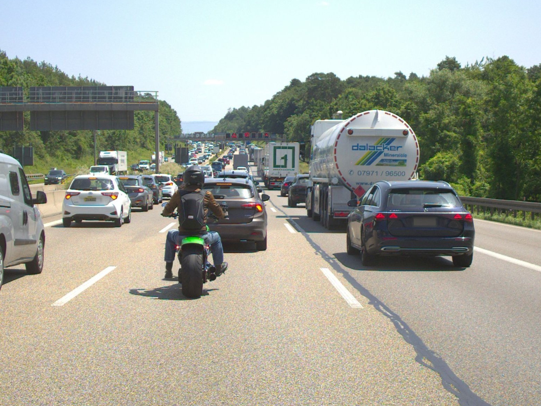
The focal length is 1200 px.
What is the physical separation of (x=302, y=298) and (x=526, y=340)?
4.31 m

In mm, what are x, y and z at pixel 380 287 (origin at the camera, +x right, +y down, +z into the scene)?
(1535, 1173, 16773)

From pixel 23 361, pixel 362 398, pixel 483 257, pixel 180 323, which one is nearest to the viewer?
pixel 362 398

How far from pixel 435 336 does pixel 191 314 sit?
2.87m

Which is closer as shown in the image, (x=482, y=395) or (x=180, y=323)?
(x=482, y=395)

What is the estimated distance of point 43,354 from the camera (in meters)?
10.2

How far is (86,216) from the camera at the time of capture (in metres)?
33.9

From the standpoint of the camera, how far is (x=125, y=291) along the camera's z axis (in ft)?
51.3

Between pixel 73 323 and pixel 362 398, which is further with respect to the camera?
pixel 73 323

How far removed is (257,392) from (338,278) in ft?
30.8

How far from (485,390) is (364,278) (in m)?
9.17

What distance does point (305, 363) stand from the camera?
389 inches

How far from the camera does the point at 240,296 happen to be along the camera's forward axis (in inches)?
601

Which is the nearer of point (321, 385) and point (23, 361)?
point (321, 385)

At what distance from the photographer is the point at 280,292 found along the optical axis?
15.8 meters

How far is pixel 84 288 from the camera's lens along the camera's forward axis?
16.1 metres

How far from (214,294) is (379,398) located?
7292 millimetres

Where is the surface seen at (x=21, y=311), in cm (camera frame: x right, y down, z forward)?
(-278, 120, 1331)

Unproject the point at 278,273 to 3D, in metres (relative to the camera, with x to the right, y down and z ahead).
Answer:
(0.13, 1.11, 18.87)

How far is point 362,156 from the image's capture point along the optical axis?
107 ft

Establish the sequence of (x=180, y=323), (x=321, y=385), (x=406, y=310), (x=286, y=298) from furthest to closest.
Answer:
1. (x=286, y=298)
2. (x=406, y=310)
3. (x=180, y=323)
4. (x=321, y=385)

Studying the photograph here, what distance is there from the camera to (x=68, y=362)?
9803mm

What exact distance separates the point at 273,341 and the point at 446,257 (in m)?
9.69
